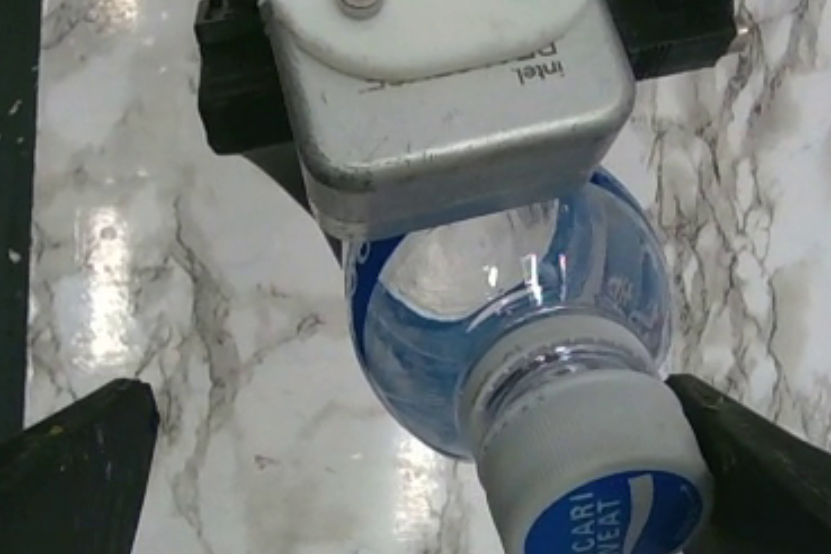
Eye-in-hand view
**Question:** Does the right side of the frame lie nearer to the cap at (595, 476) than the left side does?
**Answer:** Yes.

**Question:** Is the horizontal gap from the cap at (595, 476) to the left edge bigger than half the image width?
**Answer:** Yes.

